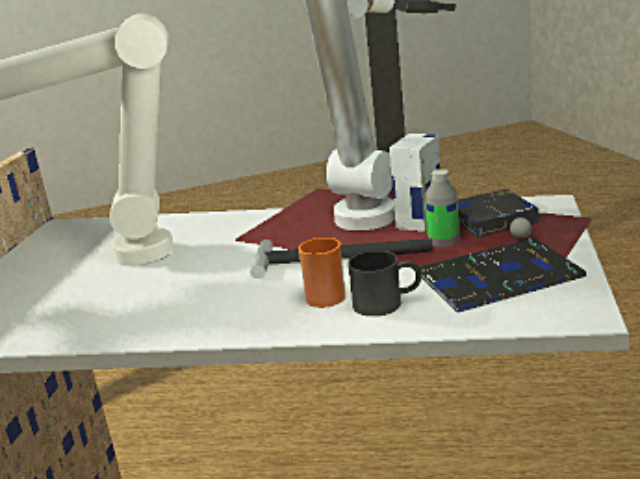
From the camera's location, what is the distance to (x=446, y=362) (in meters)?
2.752

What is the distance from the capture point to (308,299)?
4.102 ft

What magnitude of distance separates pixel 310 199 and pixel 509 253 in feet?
1.770

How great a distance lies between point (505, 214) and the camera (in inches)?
55.93

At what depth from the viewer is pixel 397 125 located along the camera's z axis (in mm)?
2919

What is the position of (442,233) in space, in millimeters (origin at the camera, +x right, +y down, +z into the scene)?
(223, -12, 1387)

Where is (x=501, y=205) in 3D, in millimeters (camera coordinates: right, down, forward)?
(354, -67, 1466)

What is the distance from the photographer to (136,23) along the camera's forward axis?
133.0 centimetres

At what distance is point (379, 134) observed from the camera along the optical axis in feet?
9.667

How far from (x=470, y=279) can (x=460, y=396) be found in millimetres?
1410

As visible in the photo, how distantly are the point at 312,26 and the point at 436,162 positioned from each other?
0.355m

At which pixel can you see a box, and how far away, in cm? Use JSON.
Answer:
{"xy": [412, 177], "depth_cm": 143.6}

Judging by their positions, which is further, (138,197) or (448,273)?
(138,197)

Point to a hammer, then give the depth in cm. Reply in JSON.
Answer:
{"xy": [347, 251], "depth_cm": 138.4}

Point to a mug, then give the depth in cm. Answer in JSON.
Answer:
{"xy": [381, 284], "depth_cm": 117.2}

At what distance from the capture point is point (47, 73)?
1.372 m

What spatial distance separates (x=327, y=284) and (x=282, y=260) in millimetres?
194

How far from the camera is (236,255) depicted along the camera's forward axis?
4.846 feet
